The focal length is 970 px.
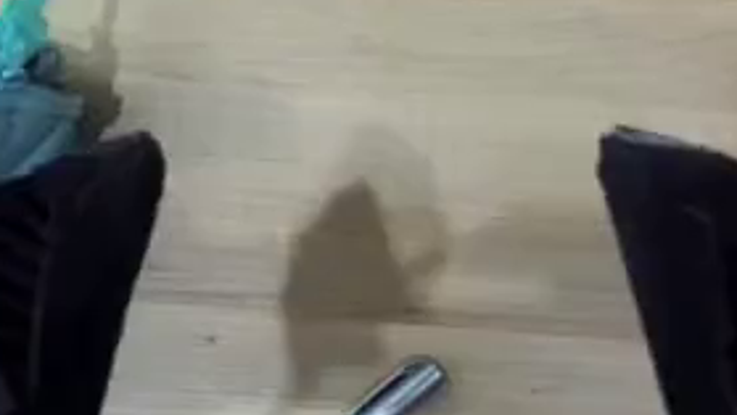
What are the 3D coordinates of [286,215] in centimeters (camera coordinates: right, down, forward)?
(-3.3, 0.3, 39.2)

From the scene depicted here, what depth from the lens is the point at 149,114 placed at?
399mm

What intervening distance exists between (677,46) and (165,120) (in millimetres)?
212

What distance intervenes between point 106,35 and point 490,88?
0.162 metres

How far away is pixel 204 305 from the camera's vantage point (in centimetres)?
39.2

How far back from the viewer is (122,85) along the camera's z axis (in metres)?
0.401

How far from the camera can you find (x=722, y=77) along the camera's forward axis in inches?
15.17

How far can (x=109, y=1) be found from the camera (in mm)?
404

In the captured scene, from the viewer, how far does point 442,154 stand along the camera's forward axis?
1.280 ft

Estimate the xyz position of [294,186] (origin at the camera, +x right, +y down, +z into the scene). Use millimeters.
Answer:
(-30, -9, 393)

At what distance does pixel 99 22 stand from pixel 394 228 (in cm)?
15.2

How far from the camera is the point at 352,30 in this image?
39.7 centimetres

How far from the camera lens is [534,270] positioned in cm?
38.4

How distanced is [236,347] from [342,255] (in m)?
0.055

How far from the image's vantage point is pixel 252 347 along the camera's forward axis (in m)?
0.389

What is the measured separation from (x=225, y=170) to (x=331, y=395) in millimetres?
98

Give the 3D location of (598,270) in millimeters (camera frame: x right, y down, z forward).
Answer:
(90, 24, 382)

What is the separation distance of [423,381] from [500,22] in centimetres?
14.6
